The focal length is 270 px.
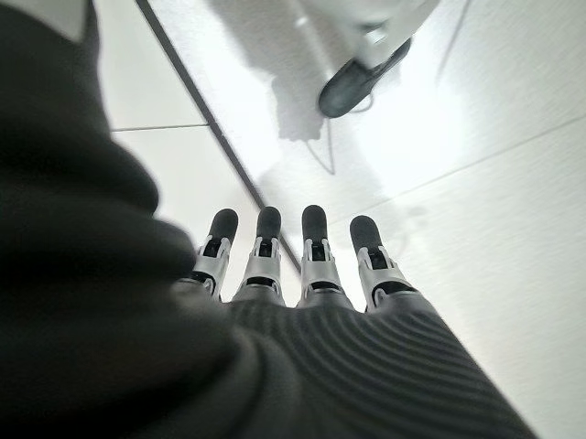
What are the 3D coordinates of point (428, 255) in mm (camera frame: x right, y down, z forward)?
(315, 66, 539)

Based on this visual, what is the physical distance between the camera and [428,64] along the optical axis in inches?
17.44

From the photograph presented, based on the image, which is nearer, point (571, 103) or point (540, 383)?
point (571, 103)

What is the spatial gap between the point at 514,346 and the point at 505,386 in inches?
3.91

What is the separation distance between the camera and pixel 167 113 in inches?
15.73

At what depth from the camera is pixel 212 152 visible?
0.46 meters

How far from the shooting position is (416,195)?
51.2 centimetres

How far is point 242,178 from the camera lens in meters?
0.53

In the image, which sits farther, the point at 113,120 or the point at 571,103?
the point at 571,103

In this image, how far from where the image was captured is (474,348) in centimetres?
56.6

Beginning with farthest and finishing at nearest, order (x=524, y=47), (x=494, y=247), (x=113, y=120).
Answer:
1. (x=494, y=247)
2. (x=524, y=47)
3. (x=113, y=120)

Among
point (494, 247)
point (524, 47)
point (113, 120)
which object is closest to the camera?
point (113, 120)

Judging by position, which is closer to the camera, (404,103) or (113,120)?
(113,120)

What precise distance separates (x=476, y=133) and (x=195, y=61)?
1.704 feet

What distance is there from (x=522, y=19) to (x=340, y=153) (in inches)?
12.69

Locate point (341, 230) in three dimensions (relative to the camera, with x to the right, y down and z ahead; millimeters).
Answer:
(150, 17, 568)

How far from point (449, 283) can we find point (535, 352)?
224 mm

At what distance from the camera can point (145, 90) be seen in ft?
1.25

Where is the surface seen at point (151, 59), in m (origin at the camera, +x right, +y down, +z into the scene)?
(-0.181, -0.250, 0.415)

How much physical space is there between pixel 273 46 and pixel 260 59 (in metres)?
0.03

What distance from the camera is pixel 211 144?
46.6 cm

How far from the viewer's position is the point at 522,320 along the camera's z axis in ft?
1.72

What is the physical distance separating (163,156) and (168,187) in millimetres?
48
